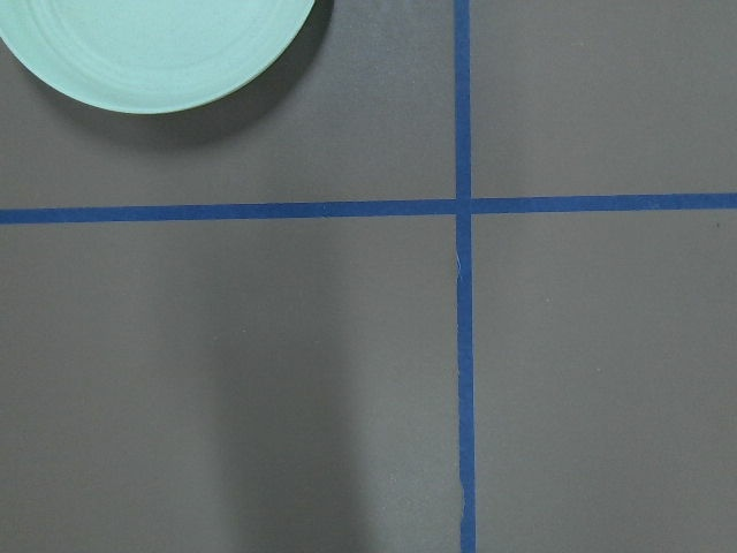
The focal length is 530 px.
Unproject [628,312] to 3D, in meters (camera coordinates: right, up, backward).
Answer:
(0.173, -0.026, -0.354)

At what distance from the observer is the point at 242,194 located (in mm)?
362

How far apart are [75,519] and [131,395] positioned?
96mm

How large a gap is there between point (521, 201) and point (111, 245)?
281mm

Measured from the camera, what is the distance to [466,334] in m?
0.36

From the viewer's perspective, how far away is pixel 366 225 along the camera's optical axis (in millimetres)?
359

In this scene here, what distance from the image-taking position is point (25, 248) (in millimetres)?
368

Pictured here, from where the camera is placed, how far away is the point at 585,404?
35.7 cm

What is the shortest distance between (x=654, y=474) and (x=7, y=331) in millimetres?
454

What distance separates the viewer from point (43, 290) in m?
0.37

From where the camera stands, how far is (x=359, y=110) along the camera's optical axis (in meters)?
0.36

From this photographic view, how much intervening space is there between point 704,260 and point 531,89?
0.16m

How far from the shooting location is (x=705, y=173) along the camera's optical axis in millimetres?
351

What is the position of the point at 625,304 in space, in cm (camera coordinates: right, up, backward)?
(17.2, -2.0, -35.4)

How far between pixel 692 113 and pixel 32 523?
1.743 feet

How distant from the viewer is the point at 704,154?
0.35m

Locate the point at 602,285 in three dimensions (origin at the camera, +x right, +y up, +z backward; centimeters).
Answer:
(15.6, -0.7, -35.5)

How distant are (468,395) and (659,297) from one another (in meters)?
0.14
